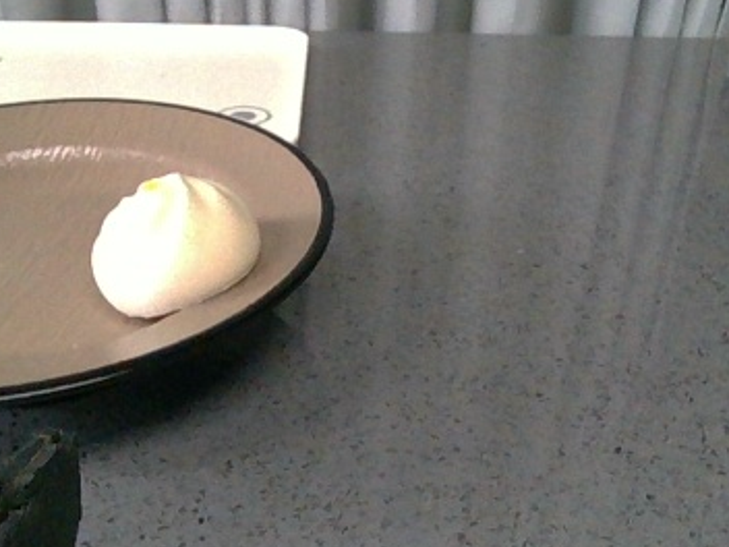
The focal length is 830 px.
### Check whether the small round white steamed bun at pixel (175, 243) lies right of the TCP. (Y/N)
N

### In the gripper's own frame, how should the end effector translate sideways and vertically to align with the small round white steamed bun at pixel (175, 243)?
left by 5.7 centimeters / down by 5.2 centimeters

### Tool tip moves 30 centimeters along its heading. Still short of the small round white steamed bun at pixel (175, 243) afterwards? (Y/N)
N

